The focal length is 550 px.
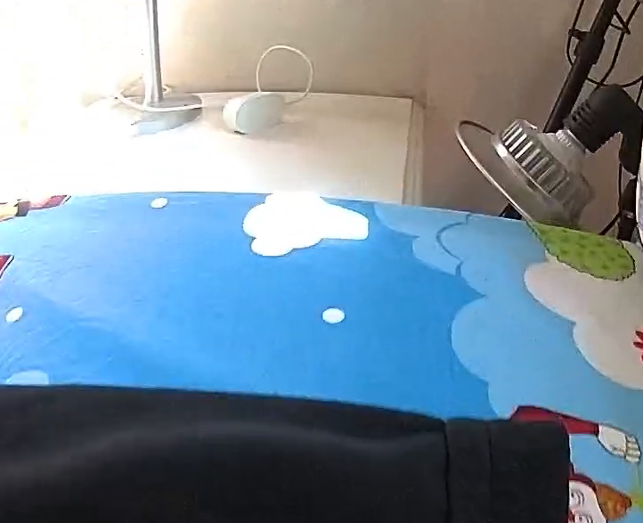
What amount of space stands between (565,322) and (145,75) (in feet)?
2.08

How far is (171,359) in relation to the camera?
287mm

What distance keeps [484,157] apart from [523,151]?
0.128ft

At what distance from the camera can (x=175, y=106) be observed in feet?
2.28

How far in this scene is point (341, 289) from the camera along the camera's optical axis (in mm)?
337

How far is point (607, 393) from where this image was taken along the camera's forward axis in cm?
26.6

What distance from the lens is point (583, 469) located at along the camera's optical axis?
8.84 inches

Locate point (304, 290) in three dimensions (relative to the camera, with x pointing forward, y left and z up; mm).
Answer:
(336, 10, -18)

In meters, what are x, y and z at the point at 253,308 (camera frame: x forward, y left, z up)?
(0.322, 0.040, -0.027)

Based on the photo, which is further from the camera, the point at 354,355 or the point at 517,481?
the point at 354,355

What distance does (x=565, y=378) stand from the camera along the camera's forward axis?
276 millimetres

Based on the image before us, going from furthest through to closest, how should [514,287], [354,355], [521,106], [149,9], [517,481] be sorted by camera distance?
[521,106], [149,9], [514,287], [354,355], [517,481]

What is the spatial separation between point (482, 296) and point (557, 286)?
6.0 centimetres

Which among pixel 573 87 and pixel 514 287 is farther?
pixel 573 87

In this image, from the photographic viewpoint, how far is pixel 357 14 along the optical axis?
72.3 centimetres

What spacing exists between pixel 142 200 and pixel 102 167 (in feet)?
0.62

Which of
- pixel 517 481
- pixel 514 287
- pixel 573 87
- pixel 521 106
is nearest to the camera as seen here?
pixel 517 481

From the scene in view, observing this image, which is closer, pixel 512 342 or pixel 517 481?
pixel 517 481

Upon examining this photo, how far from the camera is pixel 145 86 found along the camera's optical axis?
2.351ft

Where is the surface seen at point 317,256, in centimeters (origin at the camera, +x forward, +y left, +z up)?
(36.6, 0.3, 0.4)

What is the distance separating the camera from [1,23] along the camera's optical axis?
0.74 metres

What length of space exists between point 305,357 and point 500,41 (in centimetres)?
61.4

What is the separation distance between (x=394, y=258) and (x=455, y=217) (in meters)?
0.08
